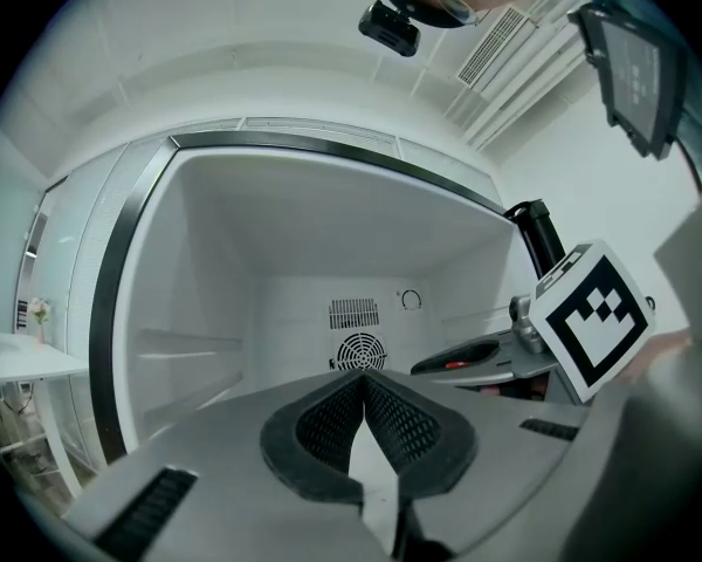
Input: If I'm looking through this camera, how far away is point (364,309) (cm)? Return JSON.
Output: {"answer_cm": 30.4}
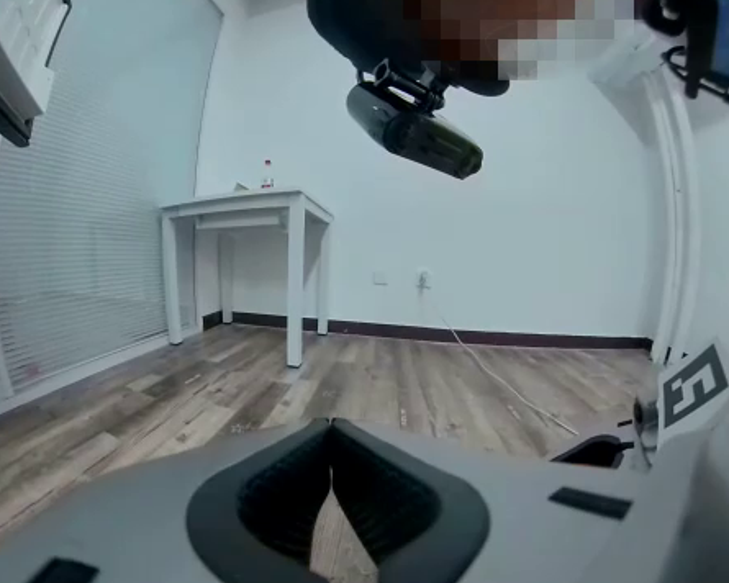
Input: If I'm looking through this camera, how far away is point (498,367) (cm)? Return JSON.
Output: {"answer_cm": 113.3}
